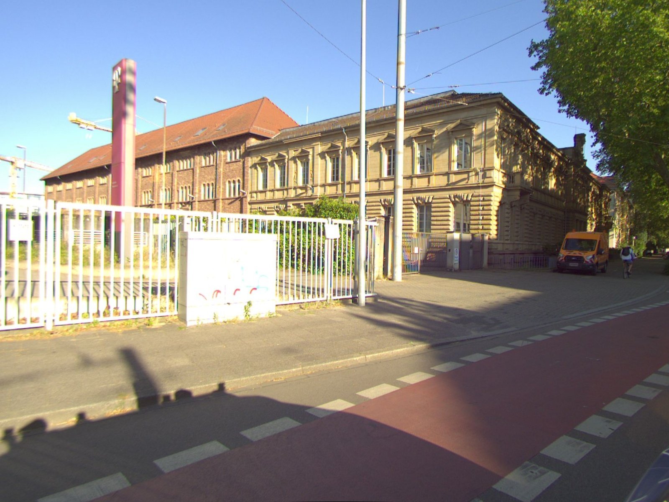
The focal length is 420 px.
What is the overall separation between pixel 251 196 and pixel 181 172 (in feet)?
43.9

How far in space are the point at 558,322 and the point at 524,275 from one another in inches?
481

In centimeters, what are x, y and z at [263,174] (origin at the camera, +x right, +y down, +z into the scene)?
(-689, -716, 4029)

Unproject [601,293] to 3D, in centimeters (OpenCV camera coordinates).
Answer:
(889, 135, 1367)

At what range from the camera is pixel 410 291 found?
41.6 feet

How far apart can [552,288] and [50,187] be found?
3410 inches

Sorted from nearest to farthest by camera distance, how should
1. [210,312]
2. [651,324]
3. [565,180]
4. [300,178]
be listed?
1. [210,312]
2. [651,324]
3. [300,178]
4. [565,180]

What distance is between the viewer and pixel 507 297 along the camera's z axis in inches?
477

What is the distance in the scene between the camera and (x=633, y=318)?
8955 mm

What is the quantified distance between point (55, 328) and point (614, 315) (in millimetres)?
11006

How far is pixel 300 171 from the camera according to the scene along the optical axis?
36361 millimetres

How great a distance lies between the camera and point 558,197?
39.6 meters

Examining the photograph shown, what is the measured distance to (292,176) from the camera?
121 feet

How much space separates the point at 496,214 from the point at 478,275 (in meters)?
8.60

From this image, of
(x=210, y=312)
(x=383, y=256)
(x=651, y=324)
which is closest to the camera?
(x=210, y=312)

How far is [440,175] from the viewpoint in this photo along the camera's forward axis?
27610 mm

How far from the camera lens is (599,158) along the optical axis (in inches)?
2435

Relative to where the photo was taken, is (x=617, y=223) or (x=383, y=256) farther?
(x=617, y=223)

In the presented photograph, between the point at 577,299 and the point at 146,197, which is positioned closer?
the point at 577,299

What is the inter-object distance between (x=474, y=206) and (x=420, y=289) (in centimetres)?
1471

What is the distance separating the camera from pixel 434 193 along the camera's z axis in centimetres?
2782

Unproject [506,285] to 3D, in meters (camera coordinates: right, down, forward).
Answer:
(6.36, 1.23, 15.30)

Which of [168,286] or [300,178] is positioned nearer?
[168,286]
